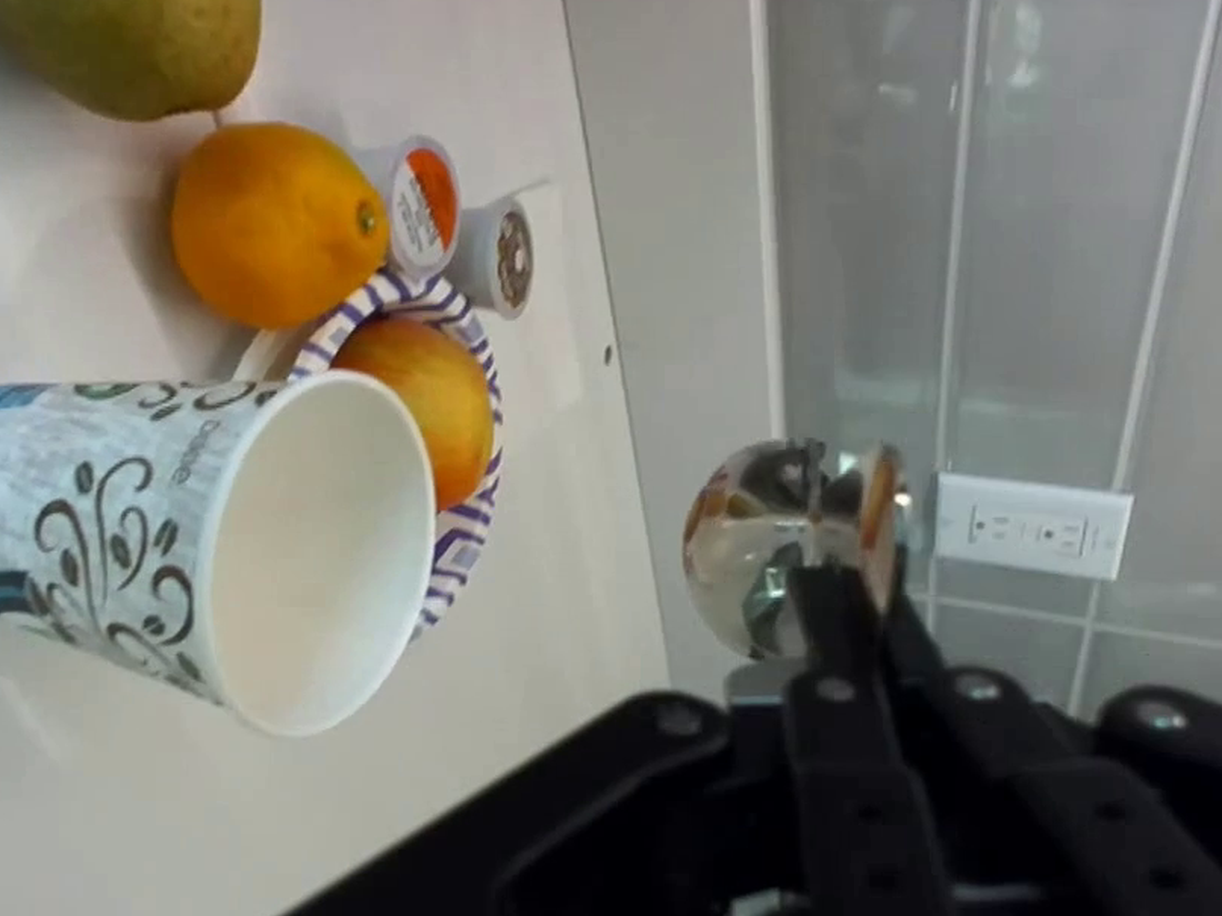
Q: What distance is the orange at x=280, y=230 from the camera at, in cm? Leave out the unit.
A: 32.8
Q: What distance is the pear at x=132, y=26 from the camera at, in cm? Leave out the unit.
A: 26.4
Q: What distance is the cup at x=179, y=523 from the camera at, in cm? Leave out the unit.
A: 22.7
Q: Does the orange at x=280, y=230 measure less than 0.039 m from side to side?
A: No
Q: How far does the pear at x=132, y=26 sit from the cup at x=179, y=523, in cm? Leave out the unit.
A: 12.5
